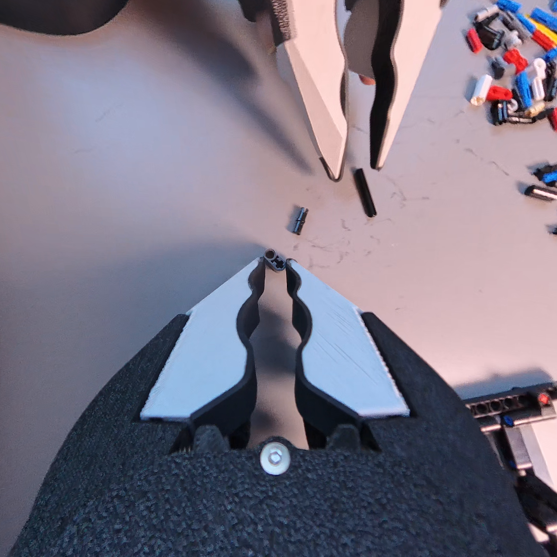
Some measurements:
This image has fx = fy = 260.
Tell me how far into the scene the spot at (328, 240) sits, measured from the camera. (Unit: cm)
16.1
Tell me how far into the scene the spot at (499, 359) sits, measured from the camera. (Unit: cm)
15.5
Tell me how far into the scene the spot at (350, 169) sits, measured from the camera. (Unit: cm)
16.9
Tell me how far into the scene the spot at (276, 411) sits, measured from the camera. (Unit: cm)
14.4
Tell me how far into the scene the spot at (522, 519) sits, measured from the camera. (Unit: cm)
4.5
